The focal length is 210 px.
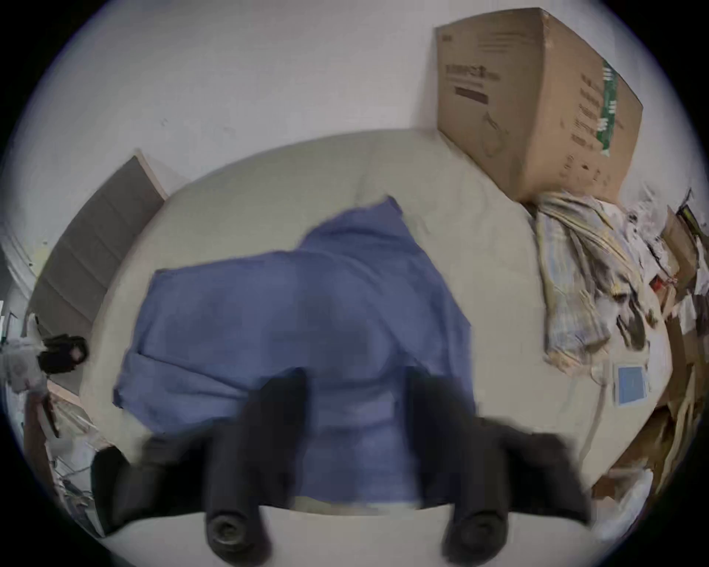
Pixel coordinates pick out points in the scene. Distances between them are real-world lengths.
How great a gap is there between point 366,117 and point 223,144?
0.674 metres

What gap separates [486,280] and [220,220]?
62.4 centimetres

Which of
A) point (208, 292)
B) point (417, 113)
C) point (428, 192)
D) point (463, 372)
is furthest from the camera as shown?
point (417, 113)

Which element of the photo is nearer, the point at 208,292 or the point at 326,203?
the point at 208,292

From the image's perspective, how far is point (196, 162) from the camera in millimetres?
753

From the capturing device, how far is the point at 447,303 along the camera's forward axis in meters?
0.258

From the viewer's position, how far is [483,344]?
9.12 inches

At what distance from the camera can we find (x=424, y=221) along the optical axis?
0.368 meters

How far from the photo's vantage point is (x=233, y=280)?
32.9cm

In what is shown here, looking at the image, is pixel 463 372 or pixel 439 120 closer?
pixel 463 372

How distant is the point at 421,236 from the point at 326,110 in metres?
0.756

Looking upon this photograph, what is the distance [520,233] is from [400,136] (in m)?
0.594

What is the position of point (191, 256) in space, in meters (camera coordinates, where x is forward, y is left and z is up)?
(0.416, 0.405, 0.068)

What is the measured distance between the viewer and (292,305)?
11.18 inches

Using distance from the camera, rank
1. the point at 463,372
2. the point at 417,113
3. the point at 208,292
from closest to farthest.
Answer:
1. the point at 463,372
2. the point at 208,292
3. the point at 417,113

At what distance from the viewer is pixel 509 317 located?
0.805 feet

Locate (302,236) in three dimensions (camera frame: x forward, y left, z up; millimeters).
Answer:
(384, 99, 91)

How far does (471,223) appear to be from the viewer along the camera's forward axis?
353mm

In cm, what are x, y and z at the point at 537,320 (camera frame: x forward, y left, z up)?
(23.3, -27.4, -5.5)

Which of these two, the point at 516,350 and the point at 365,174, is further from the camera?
the point at 365,174

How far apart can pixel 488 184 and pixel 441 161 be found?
0.160 m

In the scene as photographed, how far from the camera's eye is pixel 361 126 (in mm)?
738

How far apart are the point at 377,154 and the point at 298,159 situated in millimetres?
271
